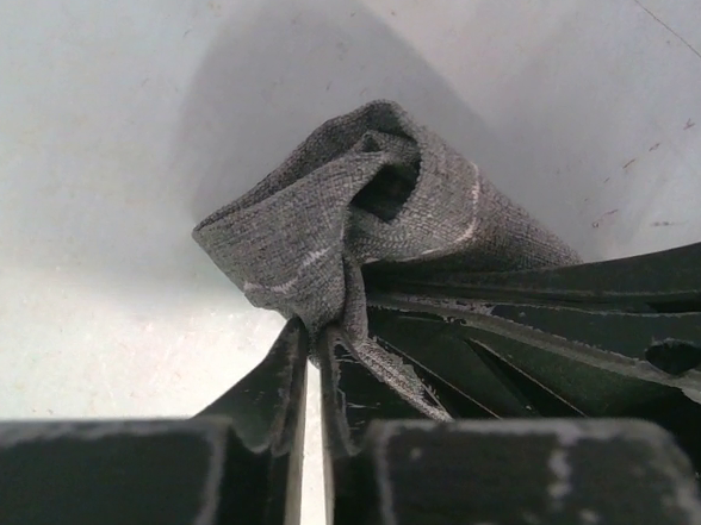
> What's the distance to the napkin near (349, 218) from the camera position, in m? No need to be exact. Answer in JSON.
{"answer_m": 0.12}
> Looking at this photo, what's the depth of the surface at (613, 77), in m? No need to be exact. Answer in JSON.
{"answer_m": 0.17}
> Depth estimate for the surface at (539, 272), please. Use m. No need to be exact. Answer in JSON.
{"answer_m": 0.13}
